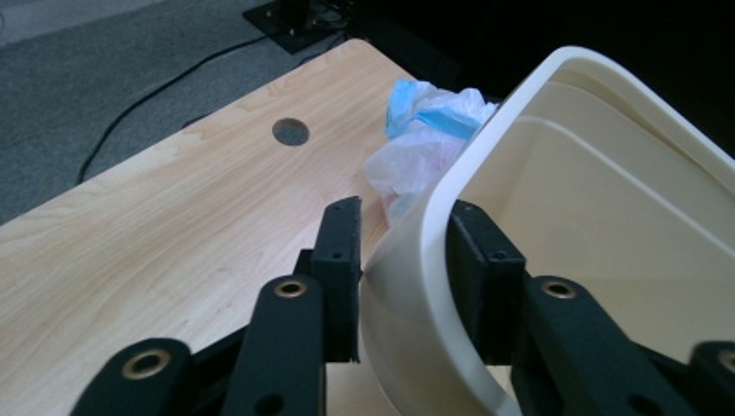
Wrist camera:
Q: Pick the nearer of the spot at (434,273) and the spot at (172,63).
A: the spot at (434,273)
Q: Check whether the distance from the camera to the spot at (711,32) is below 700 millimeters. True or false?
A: false
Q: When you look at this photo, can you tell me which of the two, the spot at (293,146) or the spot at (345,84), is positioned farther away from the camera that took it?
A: the spot at (345,84)
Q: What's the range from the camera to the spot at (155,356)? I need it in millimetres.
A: 57 millimeters
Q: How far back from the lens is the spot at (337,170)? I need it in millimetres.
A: 493 millimeters
